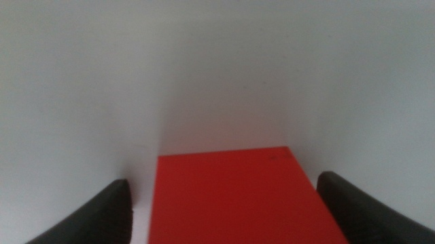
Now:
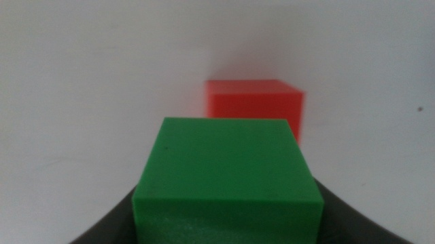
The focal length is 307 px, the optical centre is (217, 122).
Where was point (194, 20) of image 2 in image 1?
[114, 42]
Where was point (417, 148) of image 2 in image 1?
out of view
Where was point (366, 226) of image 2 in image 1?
on the gripper
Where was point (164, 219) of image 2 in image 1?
moved
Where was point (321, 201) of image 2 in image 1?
on the gripper
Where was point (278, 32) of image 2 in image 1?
[280, 54]
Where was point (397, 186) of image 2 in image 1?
out of view
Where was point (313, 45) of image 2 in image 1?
[344, 73]
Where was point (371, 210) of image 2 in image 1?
out of view
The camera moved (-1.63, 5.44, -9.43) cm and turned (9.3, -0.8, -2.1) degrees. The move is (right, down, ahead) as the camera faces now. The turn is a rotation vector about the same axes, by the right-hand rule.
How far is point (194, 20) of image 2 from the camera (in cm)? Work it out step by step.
Same point in image 1: (114, 42)
Lens distortion: small
Corrected for the turn = (114, 42) rotated by (-9.3, 0.8, 2.1) degrees = (124, 90)
Shift in x = 124 - 194 = -70 px
Pixels from centre = 124 - 217 = -93 px
Depth = (focal length * move right - pixels from centre * move ahead) / shift = (307 * (-1.63) - (-93) * (-9.43)) / (-70) = (-500.41 - 876.99) / (-70) = -1377.4 / (-70) = 19.7 cm
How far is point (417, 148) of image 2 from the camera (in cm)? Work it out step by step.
Same point in image 1: out of view, so can't triangulate
Depth ~ 23.3 cm
